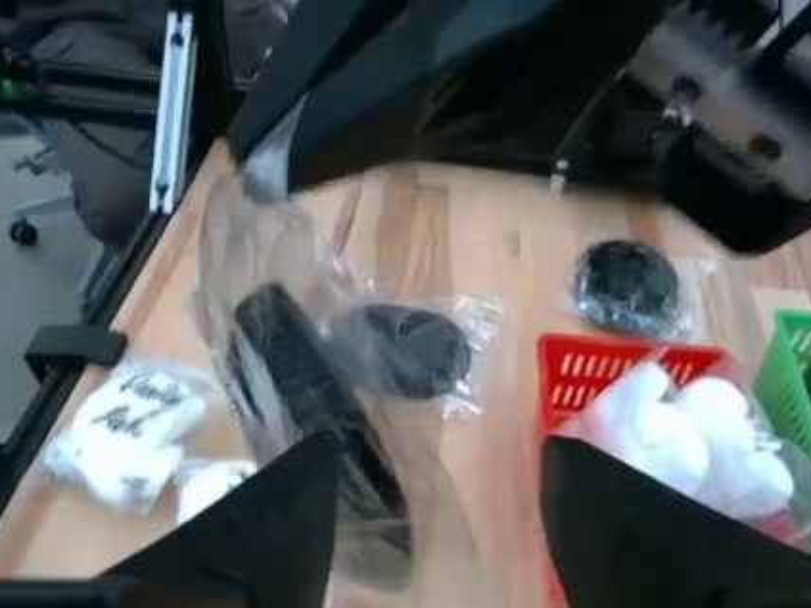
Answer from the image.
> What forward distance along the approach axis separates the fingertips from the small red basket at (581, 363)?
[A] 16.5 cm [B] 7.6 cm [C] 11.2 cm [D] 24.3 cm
D
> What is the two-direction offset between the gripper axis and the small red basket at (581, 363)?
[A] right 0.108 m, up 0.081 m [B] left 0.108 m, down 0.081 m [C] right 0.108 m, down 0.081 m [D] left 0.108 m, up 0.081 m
C
